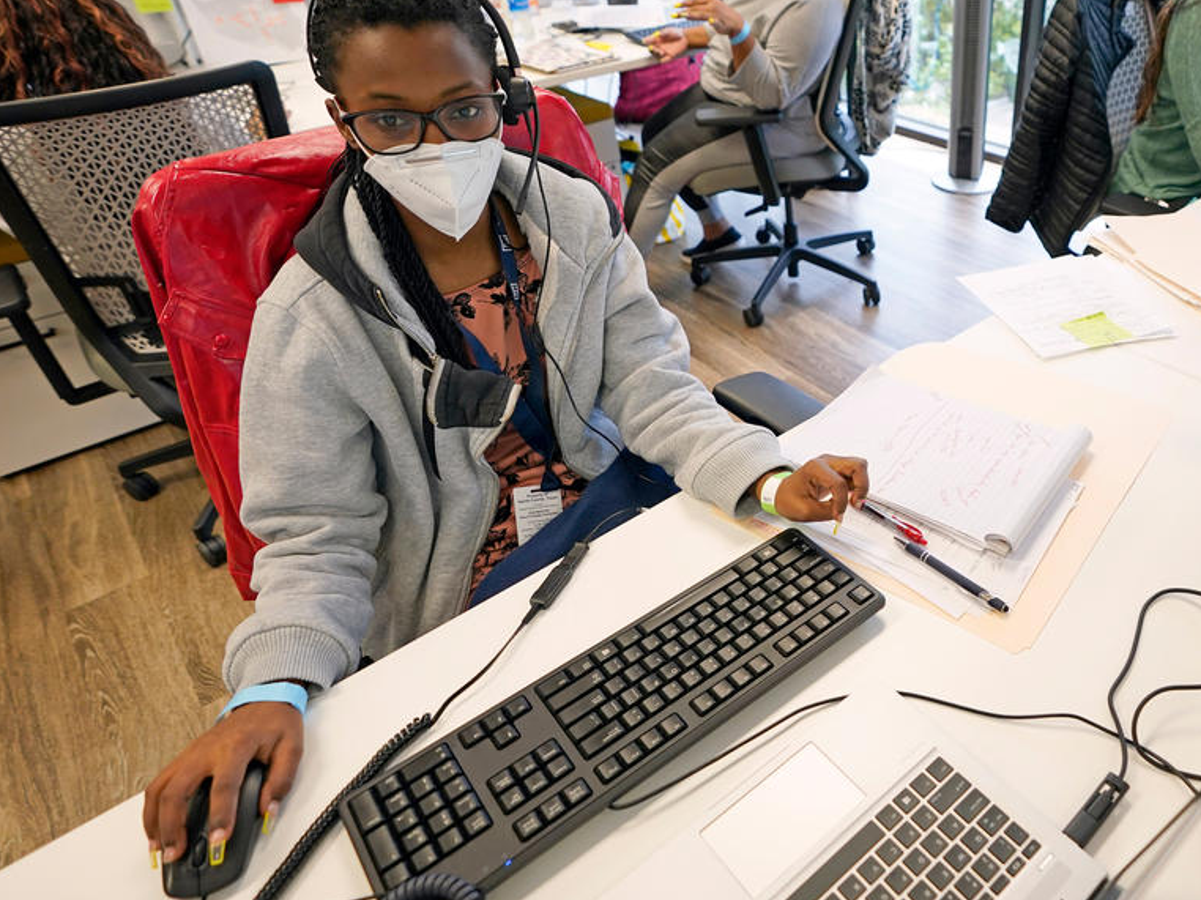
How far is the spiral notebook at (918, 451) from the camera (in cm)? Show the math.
Opposite edges: (804, 422), (1054, 500)
Actual size across the line of sight ≈ 27.9 cm
Apparent size = √((1054 - 804)² + (500 - 422)²) = 262 px
Focal length ≈ 820 px
Distance = focal length · actual size / apparent size = 820 · 27.9 / 262 = 87.3 cm
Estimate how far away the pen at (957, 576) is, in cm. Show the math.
Opposite edges: (895, 537), (1007, 612)
Actual size across the line of sight ≈ 12.3 cm
Apparent size = √((1007 - 895)² + (612 - 537)²) = 135 px
Distance = focal length · actual size / apparent size = 820 · 12.3 / 135 = 74.7 cm
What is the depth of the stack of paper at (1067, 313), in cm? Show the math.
Opposite edges: (961, 280), (1173, 335)
Actual size across the line of sight ≈ 31.0 cm
Apparent size = √((1173 - 961)² + (335 - 280)²) = 219 px
Distance = focal length · actual size / apparent size = 820 · 31.0 / 219 = 116.1 cm
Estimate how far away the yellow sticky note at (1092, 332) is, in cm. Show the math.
Opposite edges: (1062, 326), (1131, 336)
Actual size across the line of sight ≈ 9.4 cm
Apparent size = √((1131 - 1062)² + (336 - 326)²) = 70 px
Distance = focal length · actual size / apparent size = 820 · 9.4 / 70 = 110.1 cm
